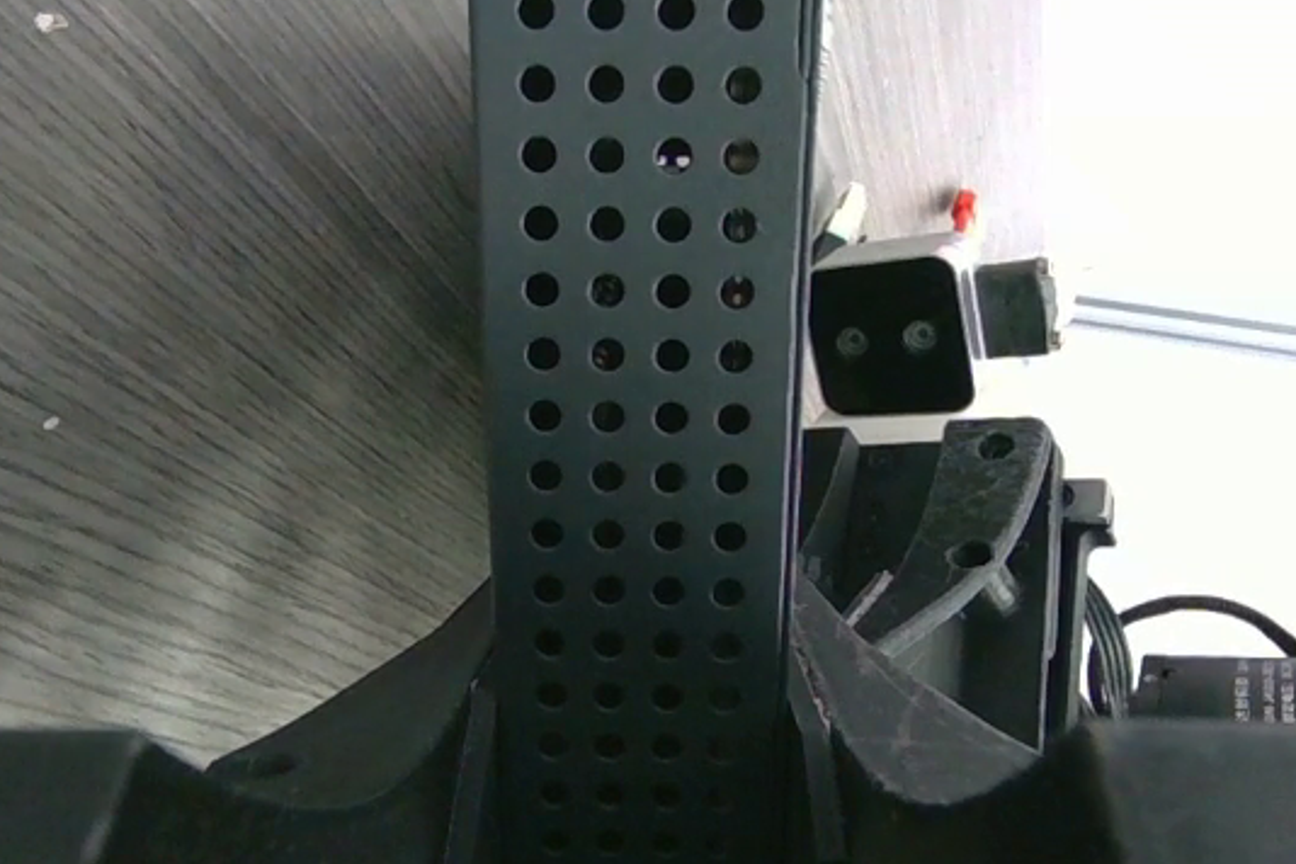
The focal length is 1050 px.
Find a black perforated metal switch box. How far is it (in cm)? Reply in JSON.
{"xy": [644, 32], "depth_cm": 7.8}
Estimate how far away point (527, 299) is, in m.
0.084
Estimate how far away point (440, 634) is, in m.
0.108
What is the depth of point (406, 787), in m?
0.068
